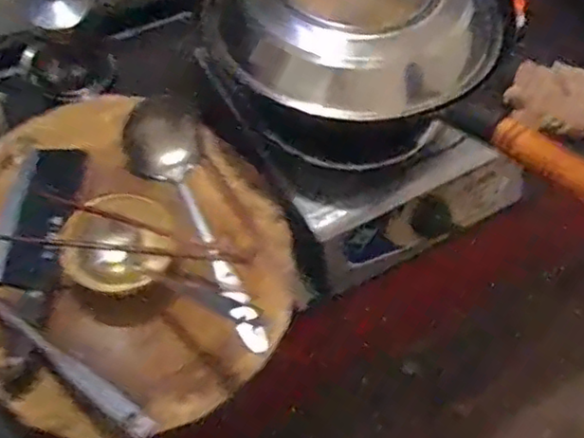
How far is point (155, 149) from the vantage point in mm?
746

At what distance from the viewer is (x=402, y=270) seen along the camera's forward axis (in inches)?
31.29

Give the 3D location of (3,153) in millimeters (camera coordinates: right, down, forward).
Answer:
(-340, -77, 758)

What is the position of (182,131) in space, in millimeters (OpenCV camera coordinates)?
(-130, -104, 770)

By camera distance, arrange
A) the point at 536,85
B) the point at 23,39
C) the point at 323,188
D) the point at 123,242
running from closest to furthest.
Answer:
the point at 123,242
the point at 323,188
the point at 23,39
the point at 536,85

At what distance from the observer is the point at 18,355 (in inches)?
25.35

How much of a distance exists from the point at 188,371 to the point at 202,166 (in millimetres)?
244

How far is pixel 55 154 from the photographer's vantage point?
0.76 metres

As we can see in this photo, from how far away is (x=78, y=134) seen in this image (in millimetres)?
775

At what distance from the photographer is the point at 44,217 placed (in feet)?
2.34

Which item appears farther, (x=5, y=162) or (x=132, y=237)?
(x=5, y=162)

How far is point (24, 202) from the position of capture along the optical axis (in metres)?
0.73

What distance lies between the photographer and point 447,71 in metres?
0.72

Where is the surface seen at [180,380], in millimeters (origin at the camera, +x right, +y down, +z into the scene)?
(-112, 163, 654)

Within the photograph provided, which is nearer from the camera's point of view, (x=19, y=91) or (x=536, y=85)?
(x=19, y=91)

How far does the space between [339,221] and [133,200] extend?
9.10 inches

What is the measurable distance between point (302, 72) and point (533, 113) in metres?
0.38

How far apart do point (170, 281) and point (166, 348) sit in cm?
6.9

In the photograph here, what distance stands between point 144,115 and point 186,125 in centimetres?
5.0

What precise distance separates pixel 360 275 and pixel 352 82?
0.717ft

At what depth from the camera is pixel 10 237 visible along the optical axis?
2.208 feet

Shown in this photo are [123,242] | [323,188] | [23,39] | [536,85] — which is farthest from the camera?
[536,85]

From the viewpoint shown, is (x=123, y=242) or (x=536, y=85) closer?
(x=123, y=242)
